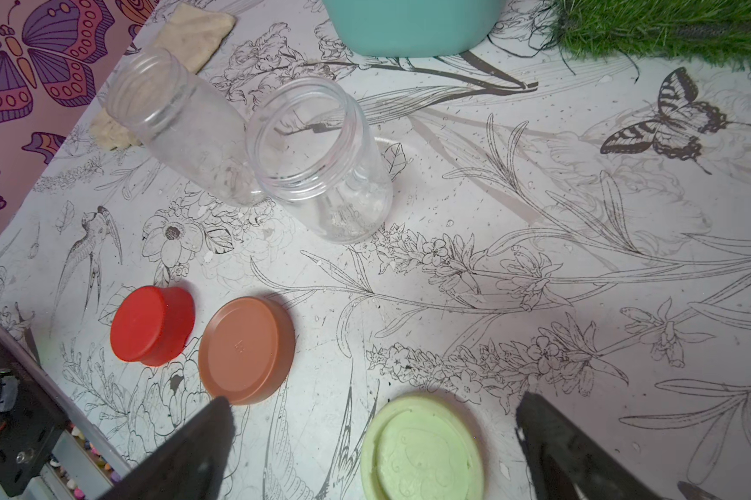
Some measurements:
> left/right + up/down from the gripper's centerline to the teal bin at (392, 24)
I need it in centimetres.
1.4 centimetres to the right and 13.9 centimetres up, roughly.
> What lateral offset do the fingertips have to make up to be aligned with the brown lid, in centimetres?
Around 10.8 centimetres to the left.
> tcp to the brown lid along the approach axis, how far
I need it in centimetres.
It's 12.2 centimetres.
